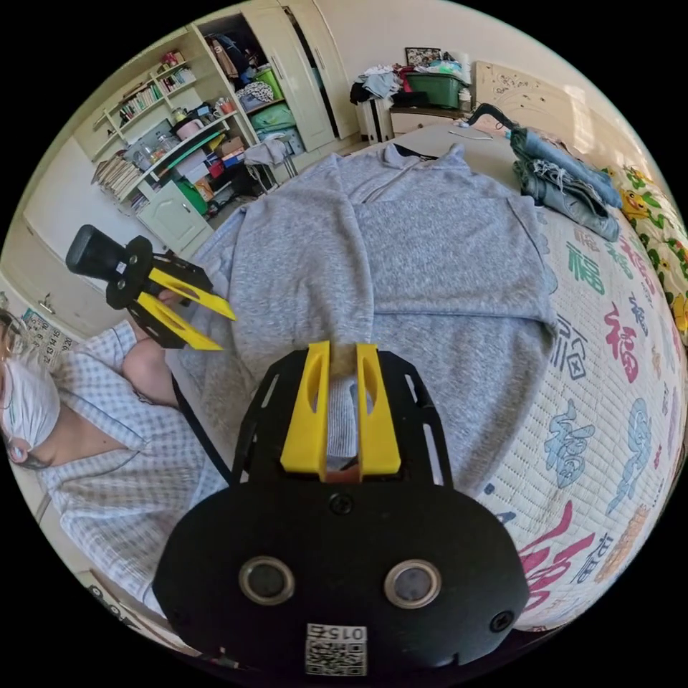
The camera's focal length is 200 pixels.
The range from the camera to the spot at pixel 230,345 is 236 mm.
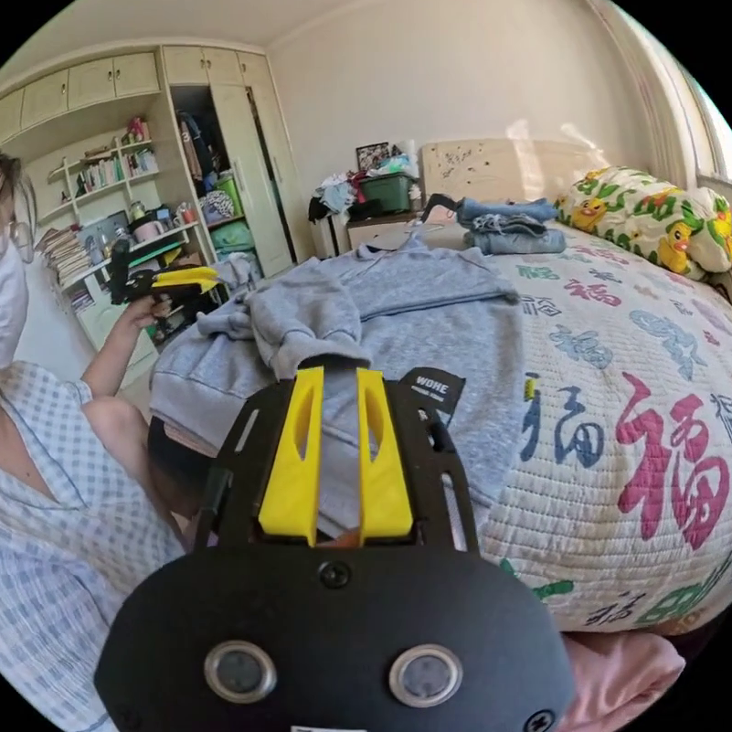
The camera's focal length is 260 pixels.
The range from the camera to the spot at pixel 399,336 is 318 mm.
